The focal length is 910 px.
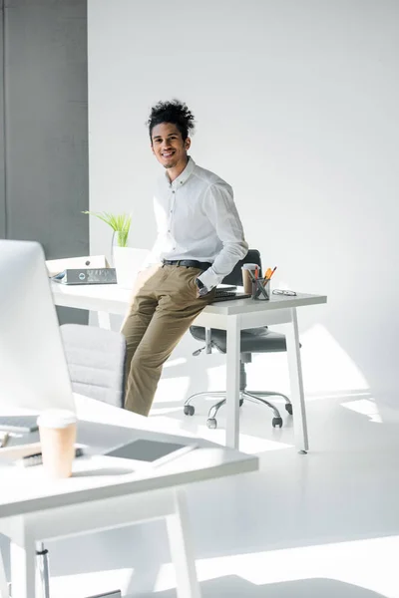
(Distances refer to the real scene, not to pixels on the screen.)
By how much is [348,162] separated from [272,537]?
11.2 ft

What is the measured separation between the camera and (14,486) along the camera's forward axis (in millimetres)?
1775

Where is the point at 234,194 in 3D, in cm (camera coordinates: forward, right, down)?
(679, 26, -78)

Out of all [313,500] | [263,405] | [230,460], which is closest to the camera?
[230,460]

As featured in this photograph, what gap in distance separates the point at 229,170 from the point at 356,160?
105 cm

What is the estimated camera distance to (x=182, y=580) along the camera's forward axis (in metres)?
2.05

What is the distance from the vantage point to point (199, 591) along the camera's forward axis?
6.80 feet

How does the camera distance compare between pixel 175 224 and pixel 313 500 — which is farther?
pixel 175 224

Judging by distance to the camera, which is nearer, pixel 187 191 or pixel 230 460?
pixel 230 460

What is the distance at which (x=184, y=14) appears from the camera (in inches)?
274

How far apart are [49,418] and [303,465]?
109 inches

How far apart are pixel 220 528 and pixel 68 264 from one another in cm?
218

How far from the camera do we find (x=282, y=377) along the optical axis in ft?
21.6

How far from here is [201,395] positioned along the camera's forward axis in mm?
5617

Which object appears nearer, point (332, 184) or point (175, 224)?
point (175, 224)

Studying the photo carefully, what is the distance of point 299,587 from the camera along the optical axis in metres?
3.03

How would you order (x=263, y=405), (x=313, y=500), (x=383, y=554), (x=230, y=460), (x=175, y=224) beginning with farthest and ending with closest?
1. (x=263, y=405)
2. (x=175, y=224)
3. (x=313, y=500)
4. (x=383, y=554)
5. (x=230, y=460)

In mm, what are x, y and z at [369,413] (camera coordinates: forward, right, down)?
(5574, 1040, 698)

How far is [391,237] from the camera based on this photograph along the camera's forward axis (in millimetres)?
6102

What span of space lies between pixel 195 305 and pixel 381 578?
1687 mm

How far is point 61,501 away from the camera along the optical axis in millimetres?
1738

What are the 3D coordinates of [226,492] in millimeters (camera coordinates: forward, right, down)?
(4016, 121, 855)

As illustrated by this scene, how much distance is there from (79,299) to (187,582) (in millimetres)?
2817
